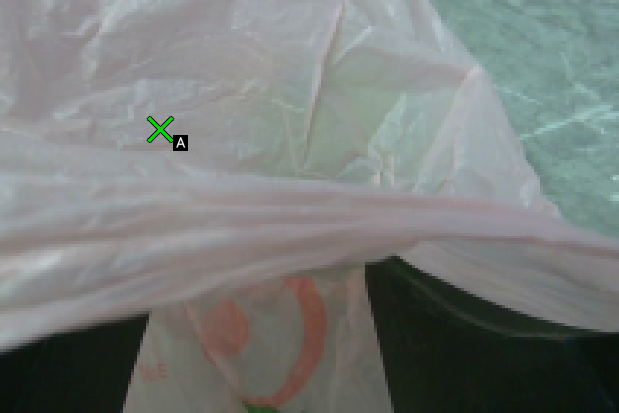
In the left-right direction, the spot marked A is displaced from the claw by 0.057 m left.
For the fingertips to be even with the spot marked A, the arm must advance 0.083 m.
